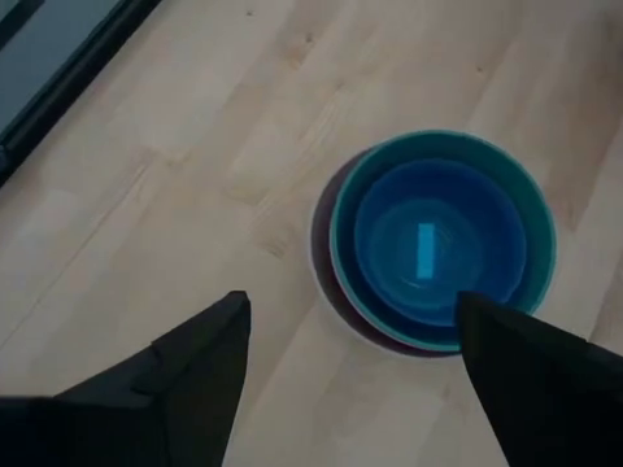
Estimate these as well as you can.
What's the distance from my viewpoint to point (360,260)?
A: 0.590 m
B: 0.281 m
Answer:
B: 0.281 m
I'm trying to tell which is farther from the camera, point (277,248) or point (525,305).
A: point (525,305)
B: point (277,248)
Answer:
B: point (277,248)
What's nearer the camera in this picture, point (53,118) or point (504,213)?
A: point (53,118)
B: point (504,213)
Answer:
B: point (504,213)
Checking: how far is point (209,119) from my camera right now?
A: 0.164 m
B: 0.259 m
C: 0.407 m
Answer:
C: 0.407 m
